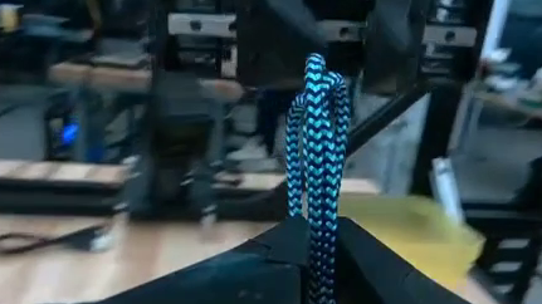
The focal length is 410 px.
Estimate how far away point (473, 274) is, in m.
0.50
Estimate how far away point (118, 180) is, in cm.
60.4
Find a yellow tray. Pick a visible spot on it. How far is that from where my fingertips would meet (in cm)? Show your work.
Where the fingertips would meet: at (317, 238), depth ~ 11.0 cm
Yellow tray: at (408, 221), depth ~ 50.5 cm
Forward = object depth - fingertip depth = 50.5 - 11.0 = 39.5 cm
Right of the fingertips ~ 15.0 cm
Down from the fingertips ~ 4.8 cm
Straight-line distance = sqrt(forward**2 + right**2 + down**2) = sqrt(39.5**2 + 15.0**2 + 4.8**2) = 42.5 cm
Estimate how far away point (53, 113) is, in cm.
243.9
